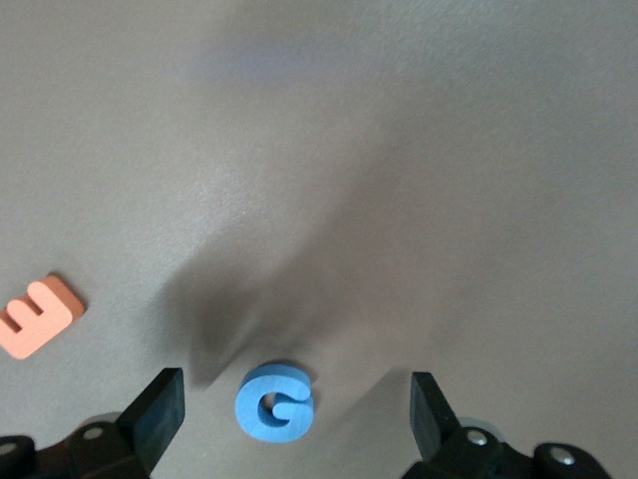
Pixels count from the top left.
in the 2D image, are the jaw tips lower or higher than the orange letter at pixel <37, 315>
Lower.
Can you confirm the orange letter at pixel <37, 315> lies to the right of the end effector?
No.
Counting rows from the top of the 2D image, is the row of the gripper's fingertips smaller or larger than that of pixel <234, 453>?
Smaller.
